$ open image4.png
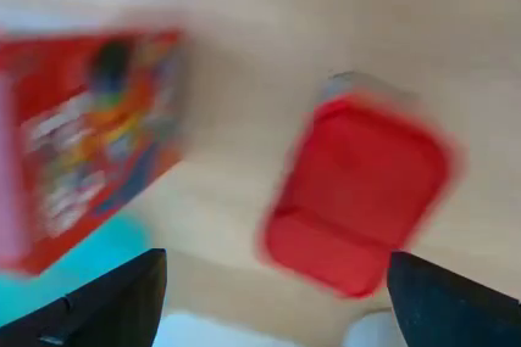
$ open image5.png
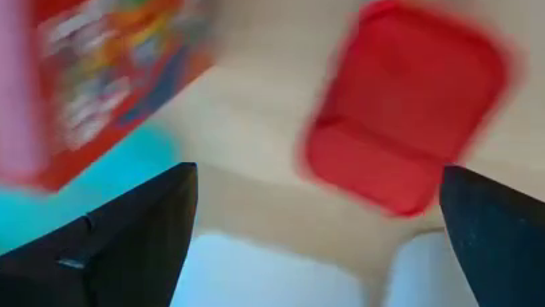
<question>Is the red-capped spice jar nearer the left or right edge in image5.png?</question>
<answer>Right</answer>
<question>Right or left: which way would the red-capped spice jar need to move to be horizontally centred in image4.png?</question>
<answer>Left</answer>
